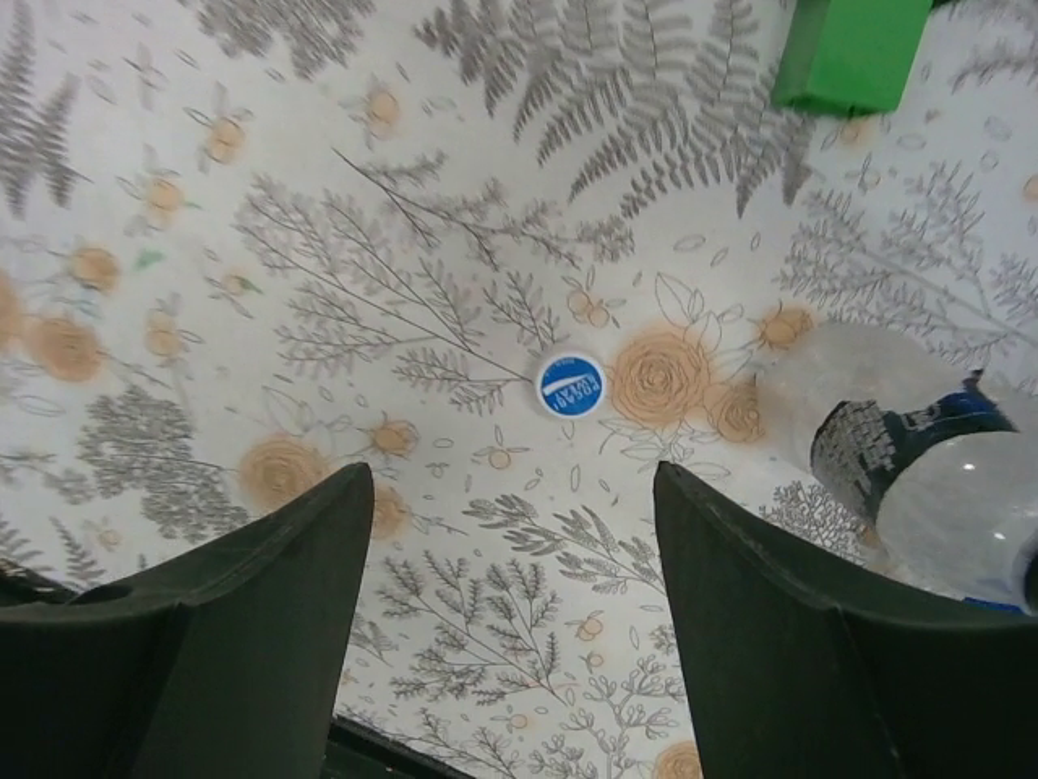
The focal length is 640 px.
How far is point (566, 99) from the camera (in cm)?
23.7
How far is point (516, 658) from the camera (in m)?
0.32
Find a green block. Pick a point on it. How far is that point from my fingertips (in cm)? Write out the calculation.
Where the fingertips would meet: pixel (513, 478), depth ≈ 14.9 cm
Green block: pixel (849, 55), depth ≈ 20.4 cm
Ahead = object depth − fingertip depth = 20.4 − 14.9 = 5.5 cm
Right of the fingertips ≈ 10.8 cm
Down from the fingertips ≈ -12.9 cm
Straight-line distance = √(ahead² + right² + down²) = √(5.5² + 10.8² + (-12.9)²) = 17.7 cm
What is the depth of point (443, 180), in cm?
24.7
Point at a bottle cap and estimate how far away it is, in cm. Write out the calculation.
Pixel: (571, 380)
Opposite edges: (536, 385), (605, 385)
Size in pixels = 605 − 536 = 69 px
True size ≈ 2.8 cm
Depth = focal length × true size ÷ size in pixels = 640 × 2.8 ÷ 69 = 26.0 cm
